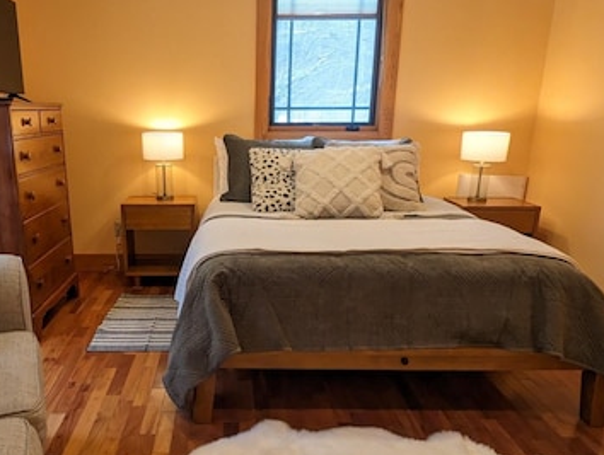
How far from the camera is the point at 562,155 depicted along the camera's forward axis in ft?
13.2

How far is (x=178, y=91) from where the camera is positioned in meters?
3.98

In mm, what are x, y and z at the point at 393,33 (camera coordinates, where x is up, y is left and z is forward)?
(1313, -585, 4117)

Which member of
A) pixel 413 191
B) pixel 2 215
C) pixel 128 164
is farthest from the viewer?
pixel 128 164

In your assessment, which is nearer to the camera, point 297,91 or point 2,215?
point 2,215

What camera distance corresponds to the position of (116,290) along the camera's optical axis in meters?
3.72

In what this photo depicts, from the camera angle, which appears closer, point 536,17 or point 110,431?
point 110,431

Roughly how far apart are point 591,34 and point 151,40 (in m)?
2.78

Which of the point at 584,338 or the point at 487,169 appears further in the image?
the point at 487,169

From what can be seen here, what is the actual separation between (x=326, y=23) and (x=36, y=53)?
207cm

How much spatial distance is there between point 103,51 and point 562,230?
132 inches

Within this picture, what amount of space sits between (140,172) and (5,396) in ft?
9.44

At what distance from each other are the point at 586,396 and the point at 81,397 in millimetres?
2099

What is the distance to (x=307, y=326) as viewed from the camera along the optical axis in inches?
84.1

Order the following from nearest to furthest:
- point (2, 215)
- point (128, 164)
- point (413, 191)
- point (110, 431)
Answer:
1. point (110, 431)
2. point (2, 215)
3. point (413, 191)
4. point (128, 164)

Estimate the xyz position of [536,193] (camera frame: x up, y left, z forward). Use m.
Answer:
(0.21, -1.62, 4.31)

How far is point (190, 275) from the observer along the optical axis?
2.21 m

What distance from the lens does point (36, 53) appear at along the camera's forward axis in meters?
3.79

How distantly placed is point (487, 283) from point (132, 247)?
2541 mm

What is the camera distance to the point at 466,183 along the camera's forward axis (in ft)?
14.1

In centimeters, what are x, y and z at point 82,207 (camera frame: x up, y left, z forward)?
(16, 167, 401)

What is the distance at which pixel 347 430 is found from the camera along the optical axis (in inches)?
84.0

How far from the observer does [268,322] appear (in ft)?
6.91
